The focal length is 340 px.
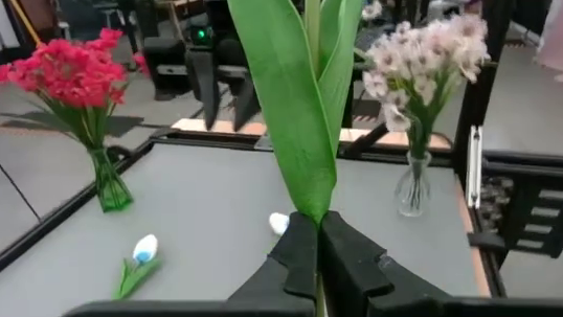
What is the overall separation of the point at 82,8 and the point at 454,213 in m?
4.86

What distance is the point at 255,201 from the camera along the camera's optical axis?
0.66m

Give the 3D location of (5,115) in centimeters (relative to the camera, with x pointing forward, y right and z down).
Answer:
(346.0, -282.8, -43.9)

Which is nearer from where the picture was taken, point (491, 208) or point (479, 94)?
point (479, 94)

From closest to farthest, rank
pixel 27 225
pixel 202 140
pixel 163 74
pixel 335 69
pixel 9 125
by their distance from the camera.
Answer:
pixel 335 69, pixel 163 74, pixel 202 140, pixel 27 225, pixel 9 125

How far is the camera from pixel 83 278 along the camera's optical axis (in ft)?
1.68

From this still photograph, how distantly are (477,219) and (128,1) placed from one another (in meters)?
4.55

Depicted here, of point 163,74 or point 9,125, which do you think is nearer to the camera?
point 163,74

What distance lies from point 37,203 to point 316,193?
2732mm

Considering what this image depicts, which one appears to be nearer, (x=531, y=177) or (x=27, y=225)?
(x=531, y=177)

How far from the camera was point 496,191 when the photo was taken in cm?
70.6

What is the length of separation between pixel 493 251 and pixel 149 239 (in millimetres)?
542

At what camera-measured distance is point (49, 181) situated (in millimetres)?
2488

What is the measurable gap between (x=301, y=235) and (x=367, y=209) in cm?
55.3

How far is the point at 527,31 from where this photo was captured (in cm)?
487.6

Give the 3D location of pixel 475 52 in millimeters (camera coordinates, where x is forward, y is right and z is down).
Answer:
(395, 225, -122)

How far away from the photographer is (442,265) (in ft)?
1.61

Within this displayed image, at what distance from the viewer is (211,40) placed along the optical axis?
1.129 ft

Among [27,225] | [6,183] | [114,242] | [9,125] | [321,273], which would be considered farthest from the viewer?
[9,125]

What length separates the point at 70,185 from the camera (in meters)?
2.43

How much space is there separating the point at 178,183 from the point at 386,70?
0.50 meters

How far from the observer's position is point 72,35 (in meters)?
4.28

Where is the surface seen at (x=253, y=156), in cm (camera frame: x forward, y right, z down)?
(81.0, -6.6, -0.4)
